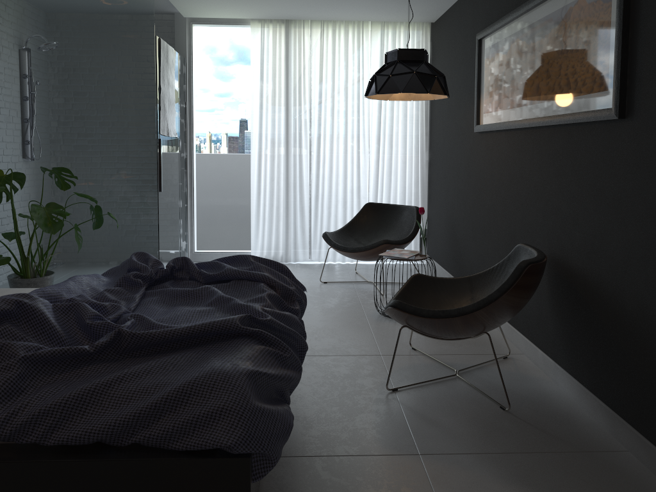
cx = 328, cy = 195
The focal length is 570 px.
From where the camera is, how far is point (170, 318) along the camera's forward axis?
2248 mm

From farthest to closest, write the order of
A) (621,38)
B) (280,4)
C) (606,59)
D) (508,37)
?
(280,4) → (508,37) → (606,59) → (621,38)

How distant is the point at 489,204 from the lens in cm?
401

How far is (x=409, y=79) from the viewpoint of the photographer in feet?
12.2

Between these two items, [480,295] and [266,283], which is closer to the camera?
[266,283]

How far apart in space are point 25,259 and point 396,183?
137 inches

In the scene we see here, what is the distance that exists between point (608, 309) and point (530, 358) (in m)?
0.92

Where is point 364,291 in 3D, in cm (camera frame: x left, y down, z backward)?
(-31, 81, -478)

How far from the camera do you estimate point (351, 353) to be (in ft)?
10.9

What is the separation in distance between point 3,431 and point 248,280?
48.4 inches

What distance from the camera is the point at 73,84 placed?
4.57 meters

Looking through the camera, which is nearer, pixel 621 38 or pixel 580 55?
pixel 621 38

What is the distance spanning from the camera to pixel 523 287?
2624mm

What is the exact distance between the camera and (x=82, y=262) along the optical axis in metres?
4.69

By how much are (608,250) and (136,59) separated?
3.74 m

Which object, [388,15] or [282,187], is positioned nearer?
[388,15]

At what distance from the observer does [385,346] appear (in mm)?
3449

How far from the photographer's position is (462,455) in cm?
223

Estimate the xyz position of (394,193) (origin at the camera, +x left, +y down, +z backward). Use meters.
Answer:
(-0.70, -0.02, -5.91)

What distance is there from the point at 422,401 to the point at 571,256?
1.02 m

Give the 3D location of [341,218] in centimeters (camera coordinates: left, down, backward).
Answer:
(-14, 24, -593)

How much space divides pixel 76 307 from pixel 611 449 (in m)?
2.18

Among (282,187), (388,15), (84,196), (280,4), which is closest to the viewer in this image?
(84,196)
